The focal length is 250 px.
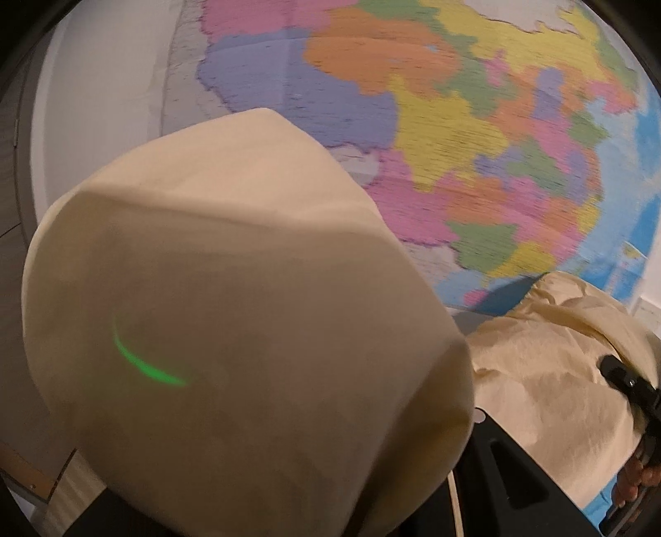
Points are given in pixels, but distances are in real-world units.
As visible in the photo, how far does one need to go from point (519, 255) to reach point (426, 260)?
5.28 inches

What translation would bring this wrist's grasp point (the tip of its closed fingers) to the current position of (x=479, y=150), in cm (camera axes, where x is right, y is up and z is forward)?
(16.8, 18.8, 9.3)

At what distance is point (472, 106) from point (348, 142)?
154 mm

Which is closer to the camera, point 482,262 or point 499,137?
point 499,137

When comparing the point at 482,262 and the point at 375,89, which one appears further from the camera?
the point at 482,262

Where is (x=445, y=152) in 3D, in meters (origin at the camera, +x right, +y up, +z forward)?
(0.127, 0.148, 0.236)

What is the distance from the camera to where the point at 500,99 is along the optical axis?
18.4cm

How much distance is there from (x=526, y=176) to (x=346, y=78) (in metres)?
0.241

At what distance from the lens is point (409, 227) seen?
0.290 meters

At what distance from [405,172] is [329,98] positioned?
4.79 inches

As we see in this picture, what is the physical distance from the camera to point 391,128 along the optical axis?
23.6cm

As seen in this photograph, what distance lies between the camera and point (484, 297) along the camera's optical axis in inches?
12.27

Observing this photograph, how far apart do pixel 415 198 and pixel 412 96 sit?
12.2cm

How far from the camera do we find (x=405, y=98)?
0.215 m

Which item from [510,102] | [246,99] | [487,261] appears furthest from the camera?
[487,261]

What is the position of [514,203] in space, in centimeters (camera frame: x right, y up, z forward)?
(22.5, 10.0, 24.1)

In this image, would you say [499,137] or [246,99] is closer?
[499,137]

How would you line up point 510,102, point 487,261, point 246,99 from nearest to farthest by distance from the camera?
point 510,102 → point 246,99 → point 487,261

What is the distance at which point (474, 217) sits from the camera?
26.5cm

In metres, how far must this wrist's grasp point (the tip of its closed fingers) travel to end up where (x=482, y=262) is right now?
0.261

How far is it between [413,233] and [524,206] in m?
0.155

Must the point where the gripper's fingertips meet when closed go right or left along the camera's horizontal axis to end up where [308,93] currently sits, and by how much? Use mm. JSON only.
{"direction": "left", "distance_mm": 26}

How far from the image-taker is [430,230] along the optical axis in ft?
0.937

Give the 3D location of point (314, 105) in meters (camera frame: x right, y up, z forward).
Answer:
(-0.020, 0.205, 0.237)

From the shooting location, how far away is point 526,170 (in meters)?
0.217

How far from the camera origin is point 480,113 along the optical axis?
0.660ft
